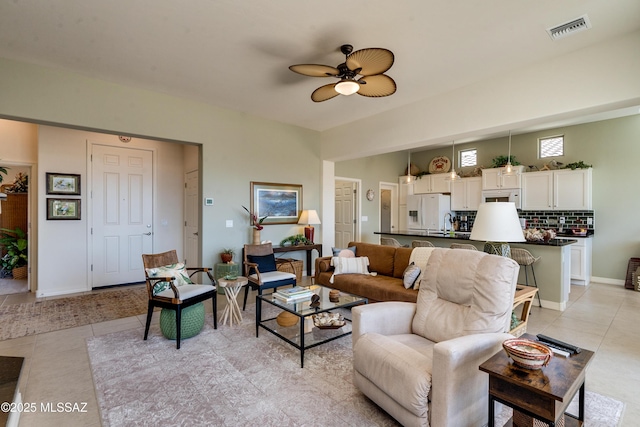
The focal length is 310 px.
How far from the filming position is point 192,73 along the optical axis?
369 cm

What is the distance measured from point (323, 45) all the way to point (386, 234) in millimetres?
4066

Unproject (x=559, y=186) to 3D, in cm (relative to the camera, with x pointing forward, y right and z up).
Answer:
(600, 465, 52)

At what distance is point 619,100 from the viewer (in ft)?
9.59

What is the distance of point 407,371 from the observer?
1703 millimetres

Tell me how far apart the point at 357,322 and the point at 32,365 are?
276cm

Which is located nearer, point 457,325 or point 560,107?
point 457,325

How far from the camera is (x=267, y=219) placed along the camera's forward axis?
5.50m

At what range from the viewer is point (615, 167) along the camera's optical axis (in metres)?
5.61

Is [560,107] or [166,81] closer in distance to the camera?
[560,107]

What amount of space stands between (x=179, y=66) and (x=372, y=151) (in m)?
3.15

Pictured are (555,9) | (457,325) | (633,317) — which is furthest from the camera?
(633,317)

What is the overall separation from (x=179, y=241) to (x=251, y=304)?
2623 mm

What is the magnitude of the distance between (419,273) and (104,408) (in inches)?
119

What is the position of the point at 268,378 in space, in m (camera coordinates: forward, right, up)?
(2.39, -0.40, -1.28)

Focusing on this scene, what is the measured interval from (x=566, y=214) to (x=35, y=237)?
9.52 metres

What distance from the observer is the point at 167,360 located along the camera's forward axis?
106 inches

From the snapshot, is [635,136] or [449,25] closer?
[449,25]

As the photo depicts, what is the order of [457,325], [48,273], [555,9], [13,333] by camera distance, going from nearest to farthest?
1. [457,325]
2. [555,9]
3. [13,333]
4. [48,273]

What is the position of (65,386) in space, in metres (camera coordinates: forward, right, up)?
(2.31, -1.90, -1.29)

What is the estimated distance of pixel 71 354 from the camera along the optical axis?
2795 millimetres

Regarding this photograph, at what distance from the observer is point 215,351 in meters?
2.85

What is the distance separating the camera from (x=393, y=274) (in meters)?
4.16
